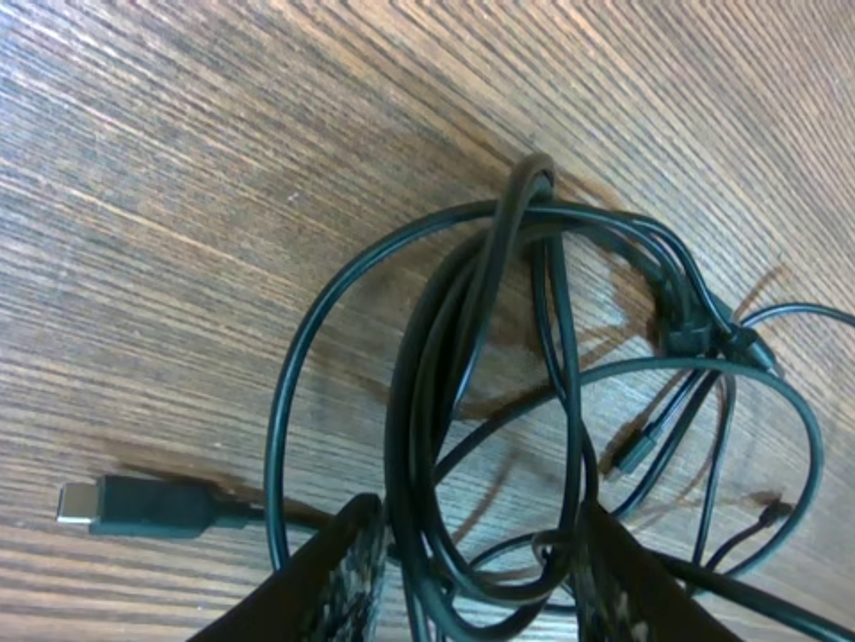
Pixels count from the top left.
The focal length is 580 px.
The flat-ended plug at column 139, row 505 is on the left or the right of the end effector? Left
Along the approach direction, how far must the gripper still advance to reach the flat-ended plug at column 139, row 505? 0.8 inches
